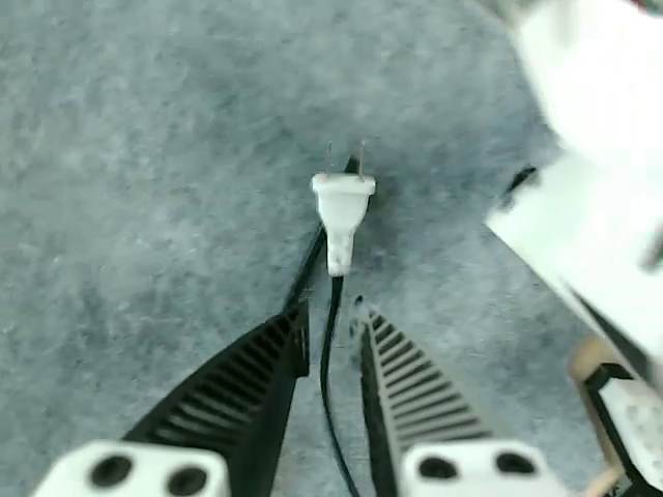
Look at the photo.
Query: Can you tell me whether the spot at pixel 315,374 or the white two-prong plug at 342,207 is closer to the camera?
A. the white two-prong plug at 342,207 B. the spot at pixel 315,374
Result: A
